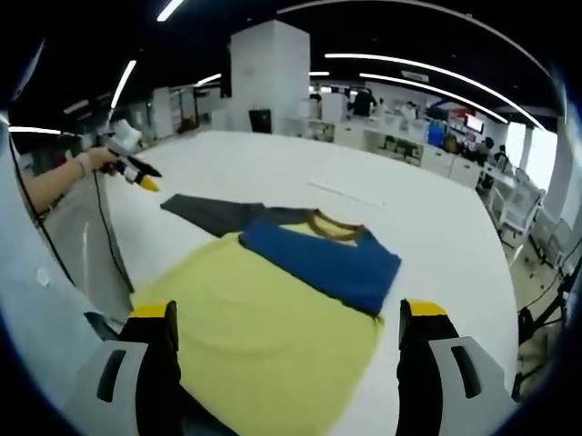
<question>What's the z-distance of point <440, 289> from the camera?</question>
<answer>26.7 cm</answer>
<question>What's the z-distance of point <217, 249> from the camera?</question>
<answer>36.6 cm</answer>
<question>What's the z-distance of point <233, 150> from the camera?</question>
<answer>100.6 cm</answer>
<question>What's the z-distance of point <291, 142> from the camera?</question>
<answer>112.8 cm</answer>
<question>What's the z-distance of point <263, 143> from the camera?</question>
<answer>110.2 cm</answer>
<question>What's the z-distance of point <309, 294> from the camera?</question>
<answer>28.7 cm</answer>
